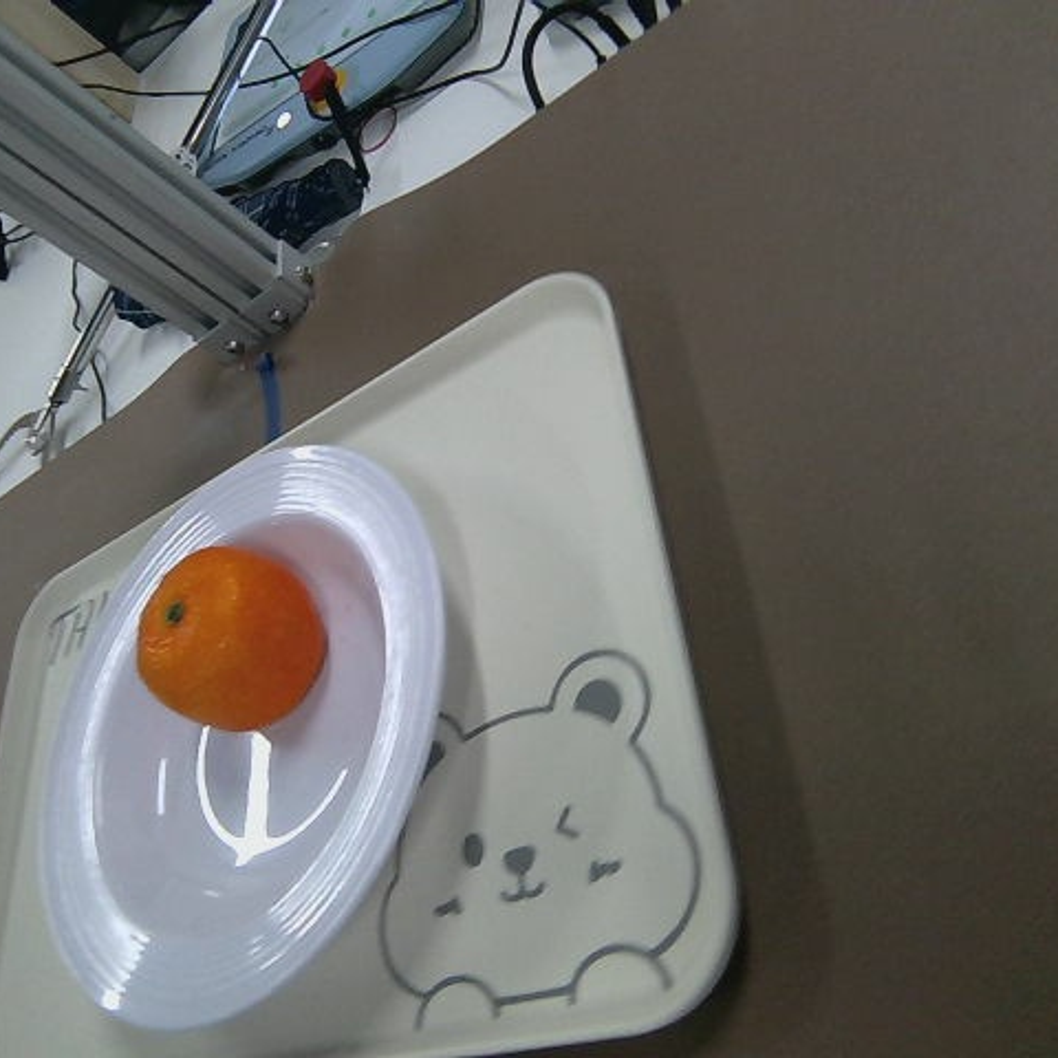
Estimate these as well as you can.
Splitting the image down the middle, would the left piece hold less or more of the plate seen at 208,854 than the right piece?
More.
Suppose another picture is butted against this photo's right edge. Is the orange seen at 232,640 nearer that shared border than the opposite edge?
No.
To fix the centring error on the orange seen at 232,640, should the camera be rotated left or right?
Left.
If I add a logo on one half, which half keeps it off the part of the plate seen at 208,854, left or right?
Right.
